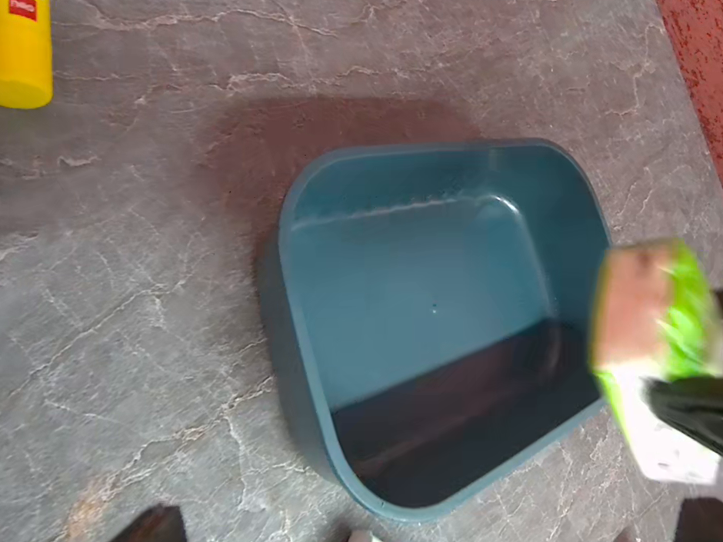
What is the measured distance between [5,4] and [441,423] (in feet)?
0.940

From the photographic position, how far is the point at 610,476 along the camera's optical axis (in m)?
0.387

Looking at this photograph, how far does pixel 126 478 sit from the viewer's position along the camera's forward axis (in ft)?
0.790

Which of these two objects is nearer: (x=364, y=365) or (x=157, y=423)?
(x=157, y=423)

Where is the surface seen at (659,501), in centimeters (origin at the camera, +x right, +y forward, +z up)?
(24.7, 41.0, -17.8)

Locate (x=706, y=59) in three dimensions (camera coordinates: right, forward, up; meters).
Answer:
(0.483, 0.648, 0.277)

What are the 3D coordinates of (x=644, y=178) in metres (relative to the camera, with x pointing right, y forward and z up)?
(0.306, 0.517, 0.093)

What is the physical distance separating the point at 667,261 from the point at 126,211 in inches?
9.30

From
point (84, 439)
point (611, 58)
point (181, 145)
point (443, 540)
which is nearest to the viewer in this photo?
point (84, 439)

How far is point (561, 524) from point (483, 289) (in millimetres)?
160

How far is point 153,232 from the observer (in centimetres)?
26.6

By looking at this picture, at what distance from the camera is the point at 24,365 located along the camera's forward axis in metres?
0.233

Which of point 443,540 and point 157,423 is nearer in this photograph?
point 157,423

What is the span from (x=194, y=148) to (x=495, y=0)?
1.047ft

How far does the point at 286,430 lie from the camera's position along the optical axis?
0.277 meters

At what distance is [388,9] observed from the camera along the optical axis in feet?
1.251

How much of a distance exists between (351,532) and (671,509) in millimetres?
300

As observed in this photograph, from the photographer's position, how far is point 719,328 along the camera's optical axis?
165mm

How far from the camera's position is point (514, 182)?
37.3 centimetres

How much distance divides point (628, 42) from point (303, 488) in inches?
22.65

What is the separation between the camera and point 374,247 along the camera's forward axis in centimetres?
32.2

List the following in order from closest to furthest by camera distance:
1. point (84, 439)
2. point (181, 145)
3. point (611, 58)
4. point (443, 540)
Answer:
point (84, 439) → point (181, 145) → point (443, 540) → point (611, 58)

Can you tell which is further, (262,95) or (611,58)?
(611,58)
